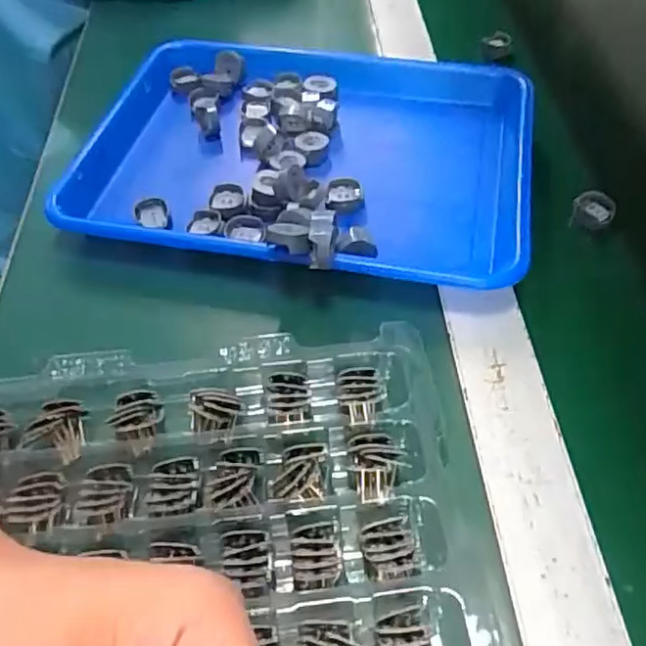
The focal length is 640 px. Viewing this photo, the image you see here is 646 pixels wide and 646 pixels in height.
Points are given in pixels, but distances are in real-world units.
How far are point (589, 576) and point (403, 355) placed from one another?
14.3 centimetres

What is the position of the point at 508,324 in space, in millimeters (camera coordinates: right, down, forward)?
(118, 1, 409)

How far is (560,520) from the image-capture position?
0.332 m

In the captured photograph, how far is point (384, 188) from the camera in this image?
0.506 meters

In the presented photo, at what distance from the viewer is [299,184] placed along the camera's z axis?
0.451 meters

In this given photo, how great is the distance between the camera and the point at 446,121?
0.548 meters

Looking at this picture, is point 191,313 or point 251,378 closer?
point 251,378

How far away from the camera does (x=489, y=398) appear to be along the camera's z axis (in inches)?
14.91

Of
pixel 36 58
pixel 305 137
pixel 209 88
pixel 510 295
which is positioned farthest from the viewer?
pixel 36 58

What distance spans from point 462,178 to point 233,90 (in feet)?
0.720

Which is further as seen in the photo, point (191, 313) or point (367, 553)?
point (191, 313)

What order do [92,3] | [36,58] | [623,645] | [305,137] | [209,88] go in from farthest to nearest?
[36,58], [92,3], [209,88], [305,137], [623,645]

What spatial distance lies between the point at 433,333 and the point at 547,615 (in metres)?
0.165

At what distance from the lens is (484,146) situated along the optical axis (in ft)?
1.695

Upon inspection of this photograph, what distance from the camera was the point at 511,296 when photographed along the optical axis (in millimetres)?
422

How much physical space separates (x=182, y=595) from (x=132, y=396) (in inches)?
7.60

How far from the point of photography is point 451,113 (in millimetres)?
554

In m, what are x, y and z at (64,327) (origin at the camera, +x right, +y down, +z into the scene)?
(-0.181, 0.003, 0.449)

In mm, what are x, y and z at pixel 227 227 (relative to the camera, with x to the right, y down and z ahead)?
(-67, -67, 455)

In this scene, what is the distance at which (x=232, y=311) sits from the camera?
0.433 metres

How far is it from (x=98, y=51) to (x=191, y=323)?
44.9cm

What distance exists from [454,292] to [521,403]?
3.54 inches

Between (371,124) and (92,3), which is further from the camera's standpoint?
(92,3)
